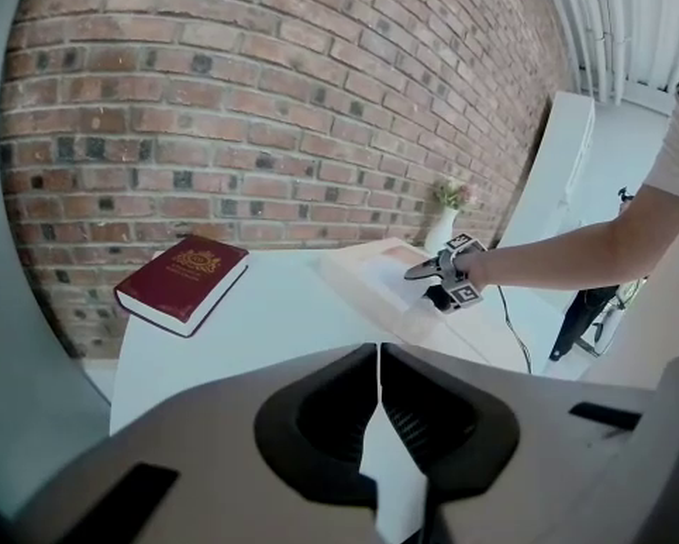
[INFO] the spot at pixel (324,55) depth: 35.5 centimetres
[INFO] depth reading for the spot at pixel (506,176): 99.4 centimetres
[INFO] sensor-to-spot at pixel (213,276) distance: 38.8 centimetres
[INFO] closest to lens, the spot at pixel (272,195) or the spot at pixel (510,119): the spot at pixel (272,195)
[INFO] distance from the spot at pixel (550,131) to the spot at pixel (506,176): 51.9 centimetres
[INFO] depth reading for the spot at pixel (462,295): 38.8 centimetres
